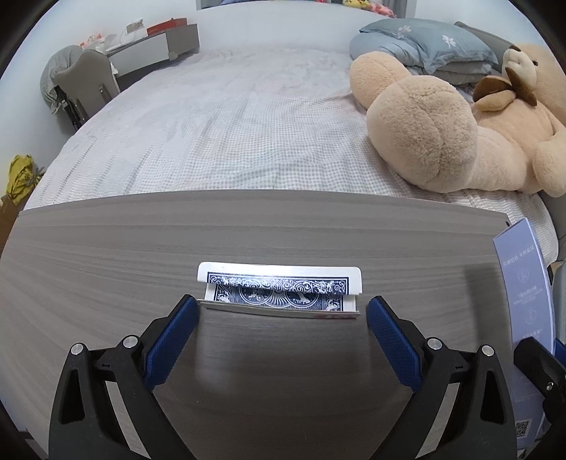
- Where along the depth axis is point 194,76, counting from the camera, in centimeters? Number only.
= 65.3
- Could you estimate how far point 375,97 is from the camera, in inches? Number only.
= 15.3
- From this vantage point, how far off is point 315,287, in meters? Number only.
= 0.106
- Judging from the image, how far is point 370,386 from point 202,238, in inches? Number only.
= 5.5
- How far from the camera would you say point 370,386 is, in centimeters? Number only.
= 9.1
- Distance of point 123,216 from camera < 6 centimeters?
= no
